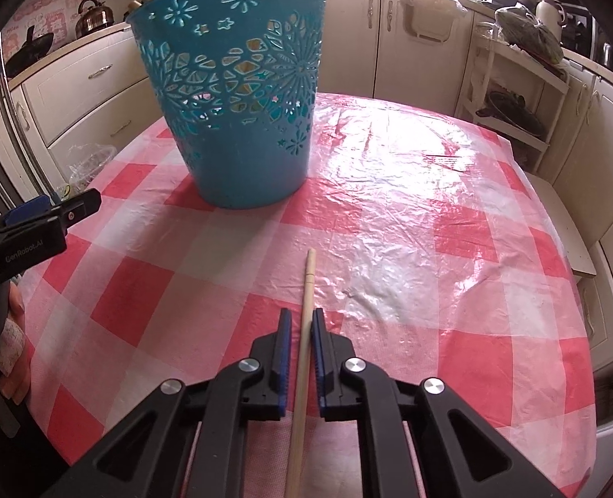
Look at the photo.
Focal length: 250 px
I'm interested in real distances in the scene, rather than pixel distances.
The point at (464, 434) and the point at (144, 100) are 1528 millimeters apart.
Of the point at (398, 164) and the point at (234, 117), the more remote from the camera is the point at (398, 164).
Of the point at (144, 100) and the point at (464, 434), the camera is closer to the point at (464, 434).
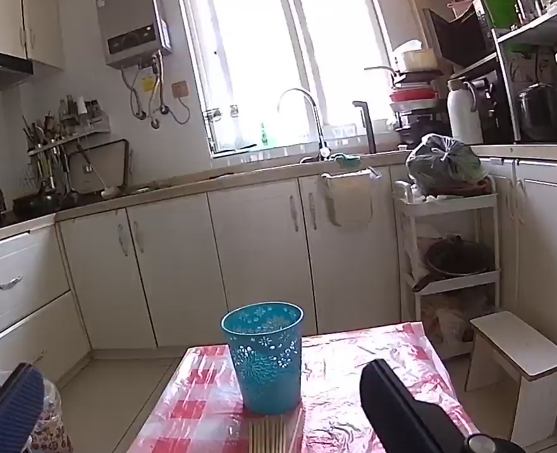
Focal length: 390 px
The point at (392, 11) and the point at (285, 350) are 2021 millimeters apart.
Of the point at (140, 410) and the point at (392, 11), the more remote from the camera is the point at (392, 11).
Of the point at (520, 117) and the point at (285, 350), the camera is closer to the point at (285, 350).
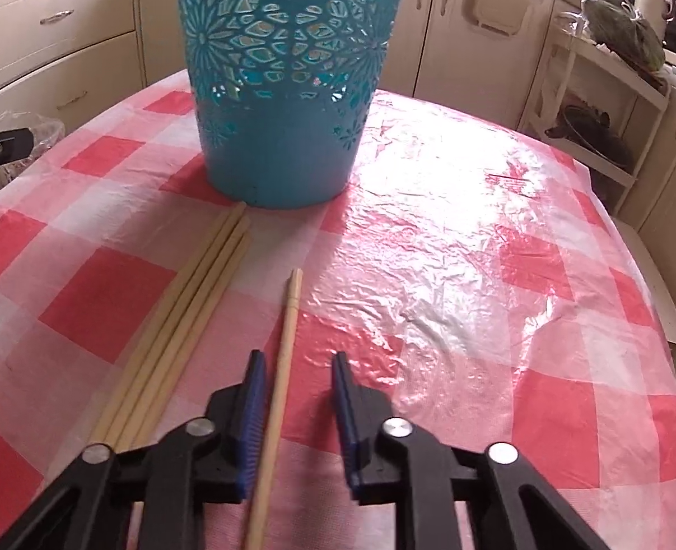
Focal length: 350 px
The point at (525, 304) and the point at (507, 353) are 40 millimeters apart.
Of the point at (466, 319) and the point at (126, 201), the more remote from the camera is the point at (126, 201).
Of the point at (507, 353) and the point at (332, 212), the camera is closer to the point at (507, 353).
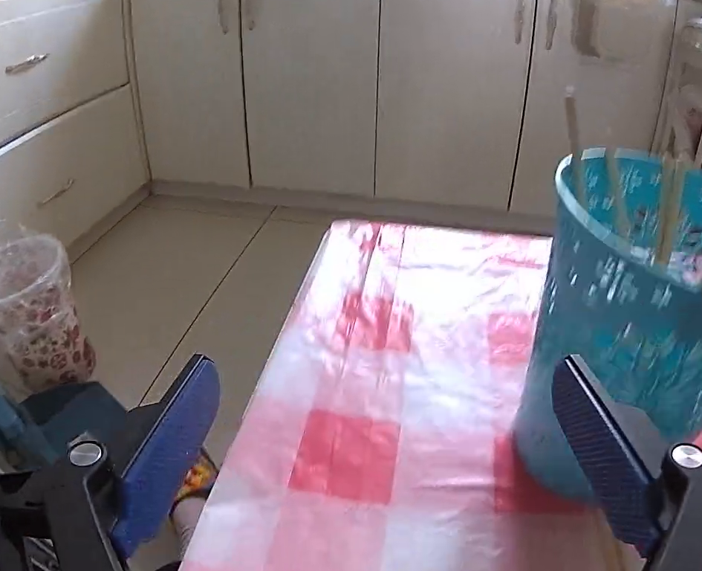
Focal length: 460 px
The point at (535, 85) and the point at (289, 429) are 1026 millimeters apart.
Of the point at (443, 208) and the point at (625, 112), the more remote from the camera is the point at (443, 208).
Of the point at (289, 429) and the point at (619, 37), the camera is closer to the point at (289, 429).
